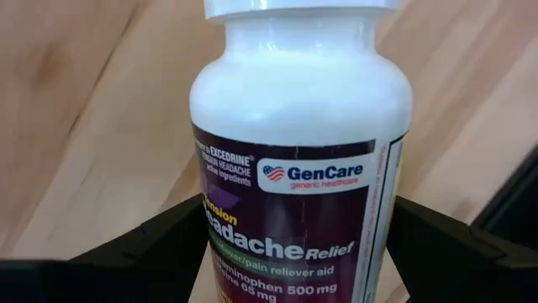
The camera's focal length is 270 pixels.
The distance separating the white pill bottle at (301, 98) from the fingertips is six centimetres.
